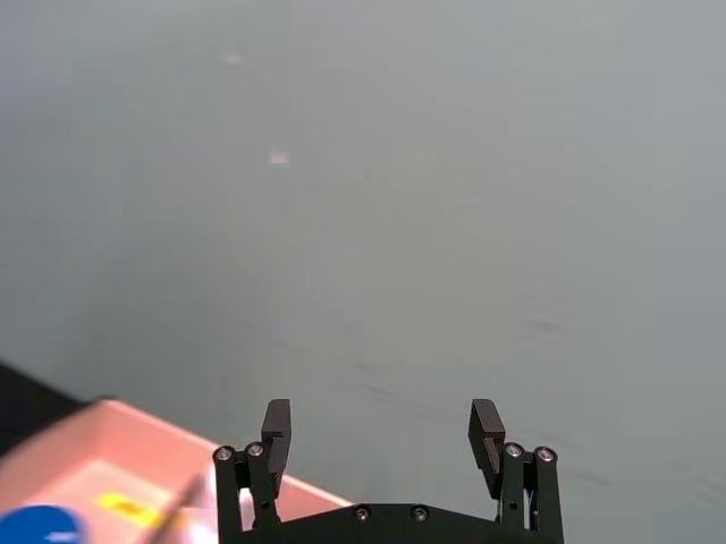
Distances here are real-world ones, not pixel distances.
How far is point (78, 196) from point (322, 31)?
13.67 inches

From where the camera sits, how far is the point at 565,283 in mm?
414

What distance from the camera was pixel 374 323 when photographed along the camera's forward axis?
1.518 feet

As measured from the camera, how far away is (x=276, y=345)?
0.49 m

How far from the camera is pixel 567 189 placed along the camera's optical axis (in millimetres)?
404

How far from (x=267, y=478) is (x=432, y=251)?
33.0 centimetres

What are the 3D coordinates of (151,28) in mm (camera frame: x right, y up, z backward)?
(-227, 265, -482)

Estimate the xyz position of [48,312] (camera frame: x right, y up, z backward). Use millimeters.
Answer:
(-398, -51, -565)

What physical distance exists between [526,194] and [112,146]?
0.46 m

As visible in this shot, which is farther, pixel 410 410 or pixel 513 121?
pixel 410 410

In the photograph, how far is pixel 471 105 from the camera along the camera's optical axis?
41.4cm

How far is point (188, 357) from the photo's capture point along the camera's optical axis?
522mm

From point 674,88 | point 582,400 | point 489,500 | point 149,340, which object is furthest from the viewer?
point 149,340

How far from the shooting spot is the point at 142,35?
0.48 meters

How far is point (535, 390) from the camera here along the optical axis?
0.43 meters

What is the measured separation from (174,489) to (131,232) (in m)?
0.30

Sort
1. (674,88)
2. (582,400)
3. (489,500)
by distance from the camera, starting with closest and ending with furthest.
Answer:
(674,88), (582,400), (489,500)

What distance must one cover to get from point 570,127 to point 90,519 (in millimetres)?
493

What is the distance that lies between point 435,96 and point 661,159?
0.675 feet

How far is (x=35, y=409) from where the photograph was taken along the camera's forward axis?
1.732 ft

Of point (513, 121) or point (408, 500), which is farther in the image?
point (408, 500)

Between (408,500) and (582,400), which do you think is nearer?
(582,400)

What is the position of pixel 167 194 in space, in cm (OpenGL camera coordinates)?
(-21.7, 8.8, -50.2)
